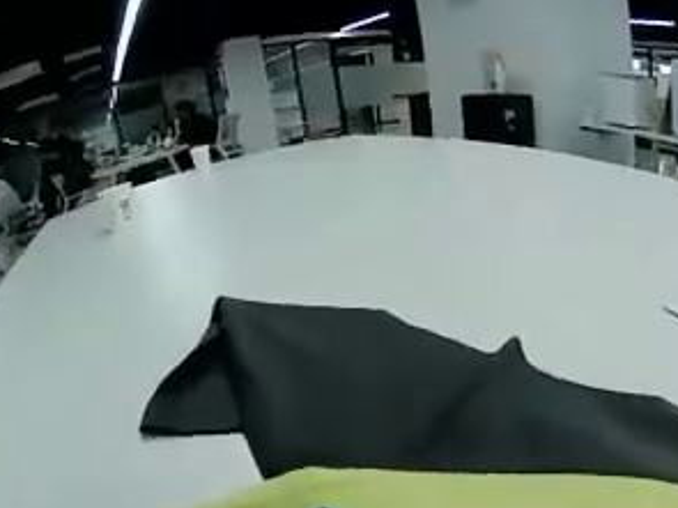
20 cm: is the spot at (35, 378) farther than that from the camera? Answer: Yes
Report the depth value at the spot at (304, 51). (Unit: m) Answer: Around 5.858 m
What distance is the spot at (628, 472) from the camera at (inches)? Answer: Around 6.3 in
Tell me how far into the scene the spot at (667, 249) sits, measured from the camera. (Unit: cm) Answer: Around 42.5 cm
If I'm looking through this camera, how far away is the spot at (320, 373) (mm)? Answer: Around 253 mm
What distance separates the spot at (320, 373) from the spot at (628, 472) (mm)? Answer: Around 162 mm
